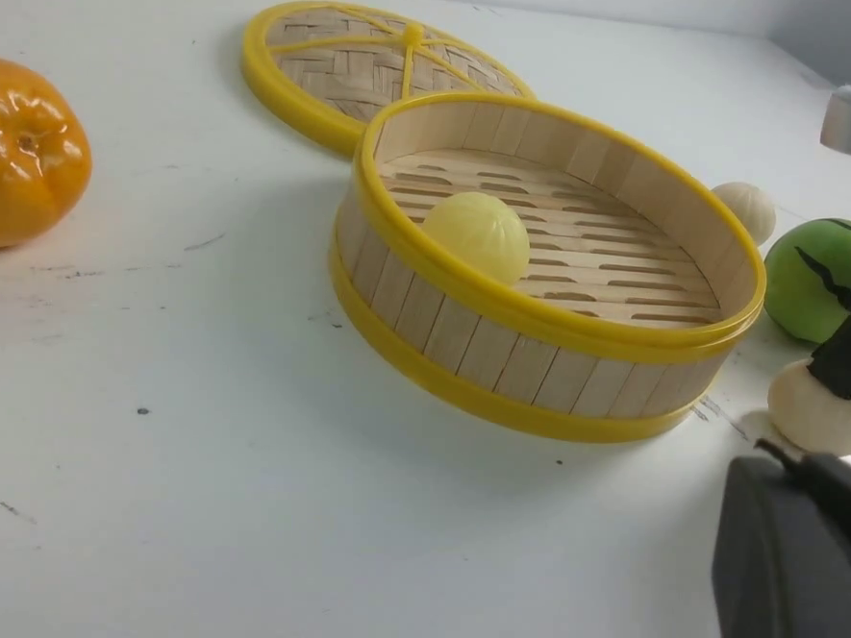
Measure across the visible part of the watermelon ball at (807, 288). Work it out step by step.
True size ≈ 7.2 cm
Opposite edges: (787, 332), (840, 219)
Size in pixels = √((840 − 787)² + (332 − 219)²) = 125 px
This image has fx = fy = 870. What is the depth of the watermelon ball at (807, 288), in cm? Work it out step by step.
Distance from the camera = focal length × true size ÷ size in pixels = 870 × 7.2 ÷ 125 = 50.1 cm
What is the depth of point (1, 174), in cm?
34.2
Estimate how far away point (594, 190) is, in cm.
53.9
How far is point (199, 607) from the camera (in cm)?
28.2
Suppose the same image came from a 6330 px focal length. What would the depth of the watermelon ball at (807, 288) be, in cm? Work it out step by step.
Distance from the camera = focal length × true size ÷ size in pixels = 6330 × 7.2 ÷ 125 = 364.6 cm
